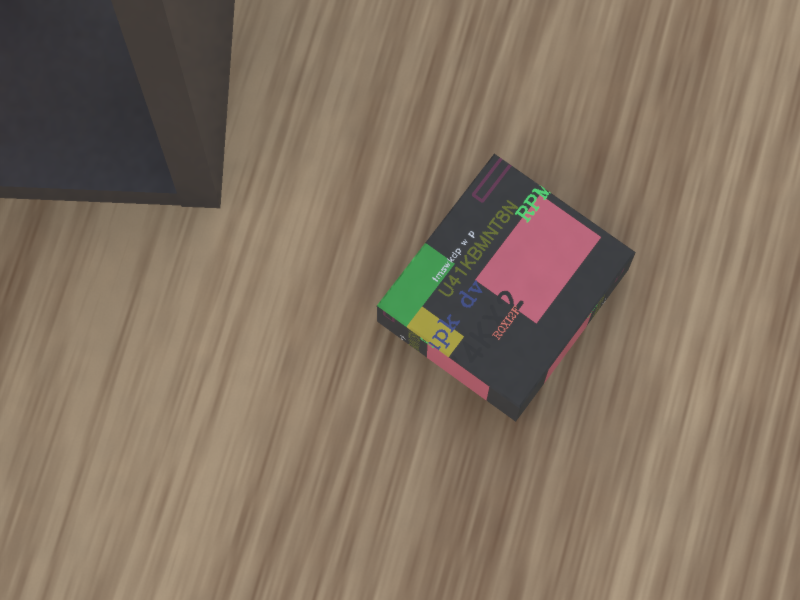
The distance between the lens and the box at <504, 286> is 807 mm.
Pixel <212, 201> and the box at <504, 286> sit about 129 mm from each other.
The actual distance between pixel <112, 176> and pixel <542, 360> is close to 195 mm.
The depth of pixel <10, 175> is 831 mm.
The distance from the camera to pixel <112, 176> comes out to 831 mm.
A straight line from pixel <515, 363> to pixel <10, 175> would be 225 mm long.
The distance between the lens and pixel <212, 201> is 836 mm.
The camera depth at pixel <542, 360> is 799 mm.
